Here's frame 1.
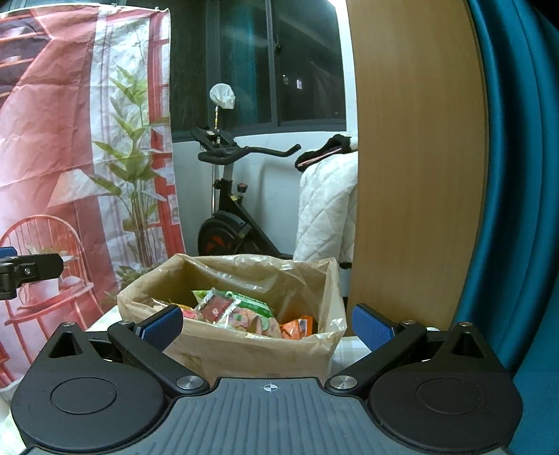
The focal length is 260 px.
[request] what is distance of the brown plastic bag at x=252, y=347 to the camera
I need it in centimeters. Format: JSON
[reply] {"answer_cm": 26.2}
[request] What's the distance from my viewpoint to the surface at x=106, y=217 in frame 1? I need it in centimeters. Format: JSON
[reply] {"answer_cm": 92.7}
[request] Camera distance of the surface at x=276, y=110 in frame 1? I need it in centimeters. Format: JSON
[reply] {"answer_cm": 145.3}
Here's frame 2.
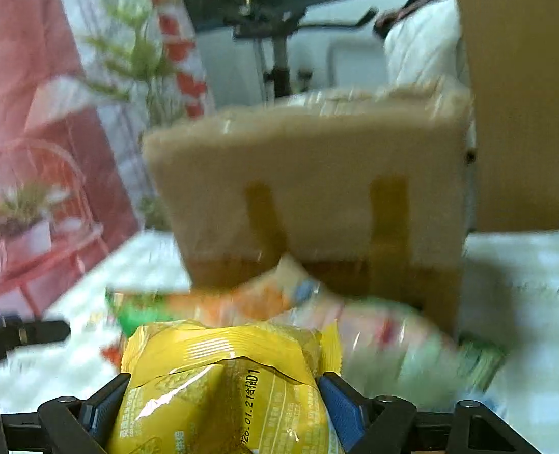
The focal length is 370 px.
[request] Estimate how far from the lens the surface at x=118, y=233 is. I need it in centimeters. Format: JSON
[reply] {"answer_cm": 110.4}
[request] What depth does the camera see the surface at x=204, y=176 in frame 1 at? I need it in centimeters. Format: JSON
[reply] {"answer_cm": 167.7}
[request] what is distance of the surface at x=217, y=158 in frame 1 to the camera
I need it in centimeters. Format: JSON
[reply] {"answer_cm": 102.3}
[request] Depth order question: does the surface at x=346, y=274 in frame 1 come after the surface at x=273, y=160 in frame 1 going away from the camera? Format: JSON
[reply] {"answer": false}
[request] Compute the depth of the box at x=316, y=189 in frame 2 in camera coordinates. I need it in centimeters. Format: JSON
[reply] {"answer_cm": 30.6}
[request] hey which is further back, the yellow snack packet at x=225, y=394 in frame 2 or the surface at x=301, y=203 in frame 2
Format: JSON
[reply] {"answer": "surface at x=301, y=203 in frame 2"}
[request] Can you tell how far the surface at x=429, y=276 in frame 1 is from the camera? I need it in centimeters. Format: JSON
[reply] {"answer_cm": 54.4}
